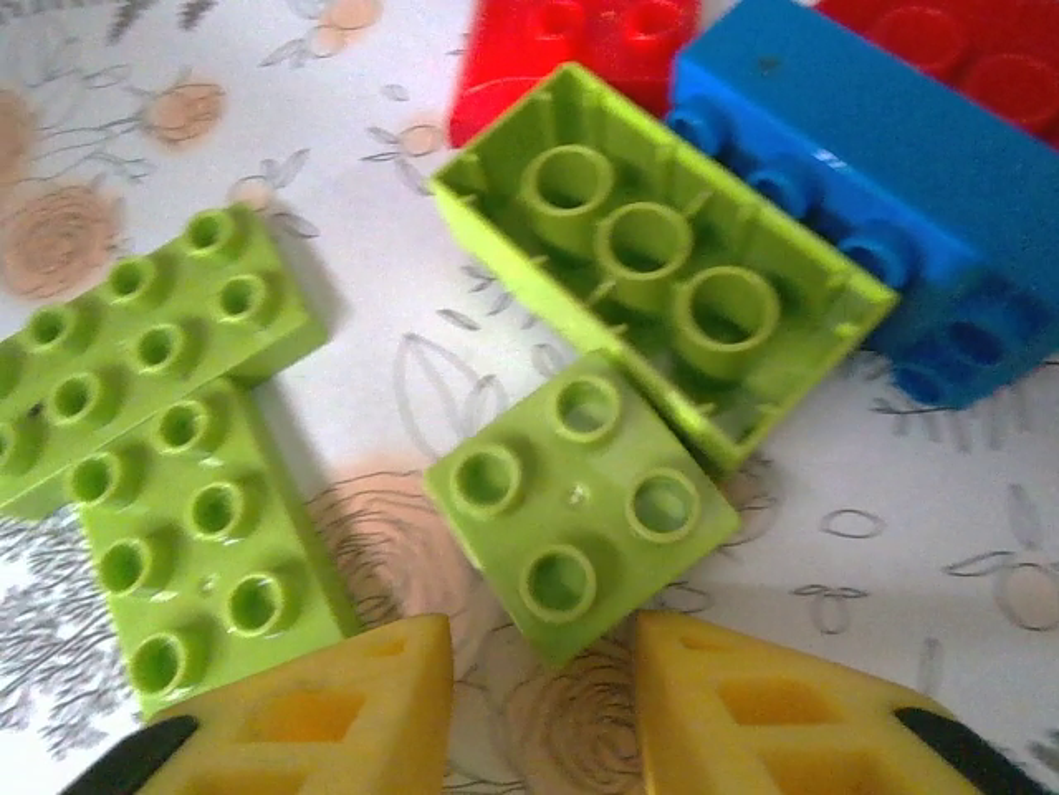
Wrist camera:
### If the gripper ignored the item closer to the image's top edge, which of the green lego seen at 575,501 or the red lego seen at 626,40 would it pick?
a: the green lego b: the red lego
a

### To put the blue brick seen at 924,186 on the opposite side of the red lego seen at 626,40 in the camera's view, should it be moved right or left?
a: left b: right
a

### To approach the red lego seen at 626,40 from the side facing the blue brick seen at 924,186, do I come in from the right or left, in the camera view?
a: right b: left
a

